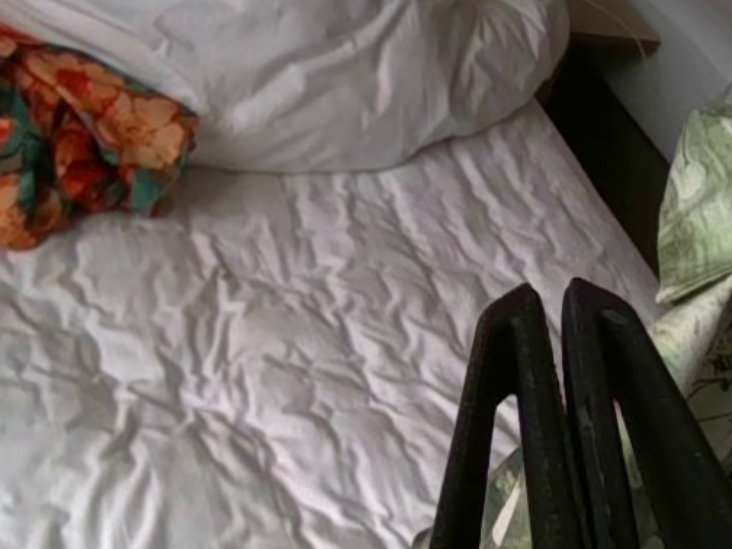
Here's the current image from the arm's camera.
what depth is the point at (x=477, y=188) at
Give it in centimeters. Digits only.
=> 122.7
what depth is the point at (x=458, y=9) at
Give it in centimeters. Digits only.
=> 124.3
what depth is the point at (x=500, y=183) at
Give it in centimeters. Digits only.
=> 124.9
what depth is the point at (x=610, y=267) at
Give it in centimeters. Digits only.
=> 116.6
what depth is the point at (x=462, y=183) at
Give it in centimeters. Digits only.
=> 122.9
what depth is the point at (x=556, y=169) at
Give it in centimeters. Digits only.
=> 132.1
